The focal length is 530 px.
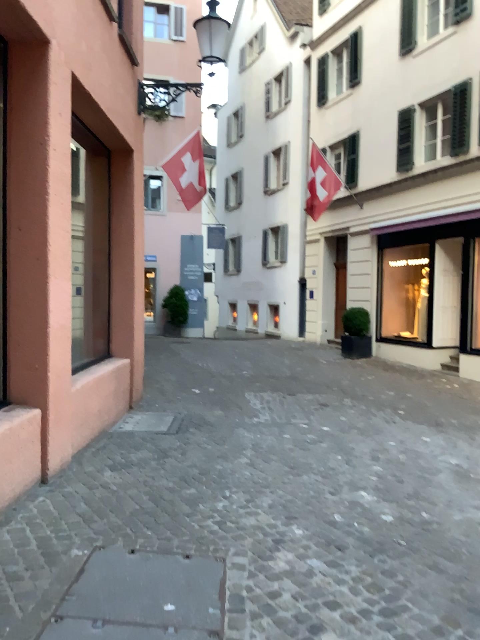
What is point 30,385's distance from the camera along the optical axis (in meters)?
3.88

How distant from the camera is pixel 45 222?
3.89 meters

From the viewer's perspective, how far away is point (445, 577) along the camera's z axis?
283 cm

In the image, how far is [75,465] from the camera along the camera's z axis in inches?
164

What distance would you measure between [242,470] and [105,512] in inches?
53.1

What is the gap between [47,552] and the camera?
107 inches

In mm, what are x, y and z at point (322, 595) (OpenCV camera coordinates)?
(399, 1348, 2551)

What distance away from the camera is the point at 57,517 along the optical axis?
3164 millimetres

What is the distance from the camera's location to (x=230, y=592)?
250 cm

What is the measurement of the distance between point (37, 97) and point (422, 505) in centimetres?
406

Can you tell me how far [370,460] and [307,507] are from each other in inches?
55.5

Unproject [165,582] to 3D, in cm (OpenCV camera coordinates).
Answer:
(-35, 128, 254)

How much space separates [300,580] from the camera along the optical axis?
2.67 meters

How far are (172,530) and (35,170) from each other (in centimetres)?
264

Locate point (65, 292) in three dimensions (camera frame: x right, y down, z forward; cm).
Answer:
(-137, -16, 420)

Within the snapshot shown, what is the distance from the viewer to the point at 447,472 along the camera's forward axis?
15.6ft
